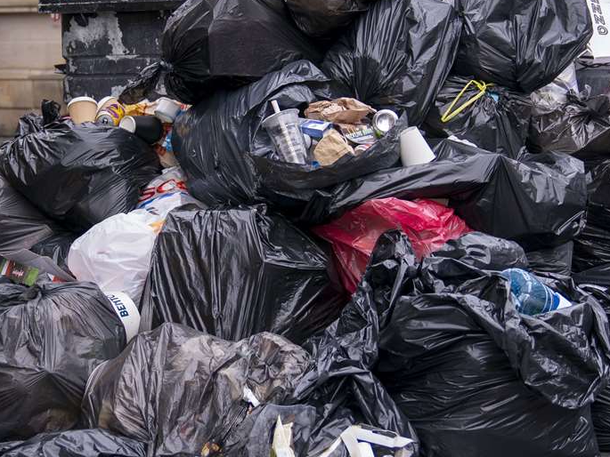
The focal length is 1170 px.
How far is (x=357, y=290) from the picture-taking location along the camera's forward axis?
11.9 ft

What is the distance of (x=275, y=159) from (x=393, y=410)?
96 cm

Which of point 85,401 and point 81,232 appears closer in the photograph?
point 85,401

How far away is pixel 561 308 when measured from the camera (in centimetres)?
321

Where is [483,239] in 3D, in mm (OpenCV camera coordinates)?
(529, 31, 3517)

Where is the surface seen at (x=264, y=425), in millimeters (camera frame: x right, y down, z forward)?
(-106, 509, 3074)

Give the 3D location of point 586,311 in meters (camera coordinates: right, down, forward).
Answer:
(0.76, 0.22, 3.23)

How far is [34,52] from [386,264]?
505 inches

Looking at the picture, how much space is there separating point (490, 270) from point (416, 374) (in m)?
0.36

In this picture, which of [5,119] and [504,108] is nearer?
[504,108]

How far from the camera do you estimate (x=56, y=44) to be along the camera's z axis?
51.1 ft

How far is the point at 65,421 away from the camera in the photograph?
338cm

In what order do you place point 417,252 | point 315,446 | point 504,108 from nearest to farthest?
point 315,446 < point 417,252 < point 504,108

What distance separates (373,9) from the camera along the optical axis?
13.9ft

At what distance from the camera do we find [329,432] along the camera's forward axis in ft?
10.0

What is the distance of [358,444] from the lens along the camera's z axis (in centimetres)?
296

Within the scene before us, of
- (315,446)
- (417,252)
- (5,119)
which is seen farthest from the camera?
(5,119)

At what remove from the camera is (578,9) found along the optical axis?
4500 mm

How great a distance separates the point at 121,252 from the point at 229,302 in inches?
17.3

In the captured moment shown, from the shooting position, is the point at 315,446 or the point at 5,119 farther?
the point at 5,119

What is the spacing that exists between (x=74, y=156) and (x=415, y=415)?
68.6 inches

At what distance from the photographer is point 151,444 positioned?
314 centimetres

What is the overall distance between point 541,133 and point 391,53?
66 centimetres
